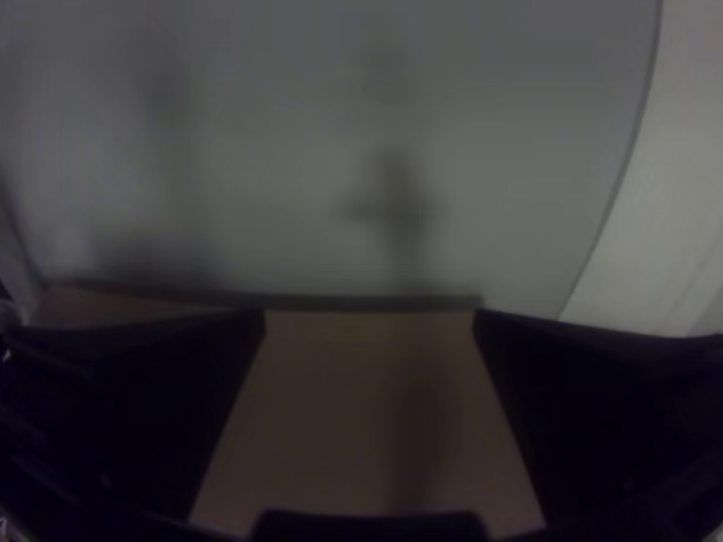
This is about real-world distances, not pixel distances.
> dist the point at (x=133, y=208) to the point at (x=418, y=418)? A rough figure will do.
0.76 metres
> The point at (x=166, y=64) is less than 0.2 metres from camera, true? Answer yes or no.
No
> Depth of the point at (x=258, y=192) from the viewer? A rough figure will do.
0.66 metres
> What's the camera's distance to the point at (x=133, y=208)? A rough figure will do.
0.69 metres
